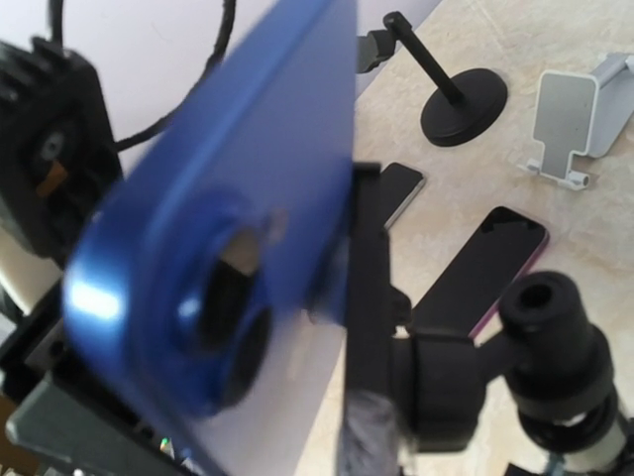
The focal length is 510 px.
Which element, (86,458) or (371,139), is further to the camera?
(371,139)

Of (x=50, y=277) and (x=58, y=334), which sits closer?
(x=58, y=334)

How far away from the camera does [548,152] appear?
429 millimetres

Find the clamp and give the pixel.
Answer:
(369, 297)

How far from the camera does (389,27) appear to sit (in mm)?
499

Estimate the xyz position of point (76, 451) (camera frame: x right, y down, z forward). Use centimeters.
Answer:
(-6.2, 5.6, 12.0)

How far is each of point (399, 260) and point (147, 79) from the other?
44.9 cm

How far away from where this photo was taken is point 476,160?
52.1 cm

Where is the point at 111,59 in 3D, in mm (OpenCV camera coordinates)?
(-283, -251, 662)

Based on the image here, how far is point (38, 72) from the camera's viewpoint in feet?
0.324

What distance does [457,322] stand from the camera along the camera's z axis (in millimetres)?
420

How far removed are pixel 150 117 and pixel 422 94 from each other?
392 mm

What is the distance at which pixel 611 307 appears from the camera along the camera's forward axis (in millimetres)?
336

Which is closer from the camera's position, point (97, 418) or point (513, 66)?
point (97, 418)

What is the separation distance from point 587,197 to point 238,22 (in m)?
0.547

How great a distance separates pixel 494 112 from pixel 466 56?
0.151m

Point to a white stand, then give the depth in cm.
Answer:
(570,124), 40.3 cm

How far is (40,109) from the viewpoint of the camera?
102mm

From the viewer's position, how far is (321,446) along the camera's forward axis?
18.00 inches
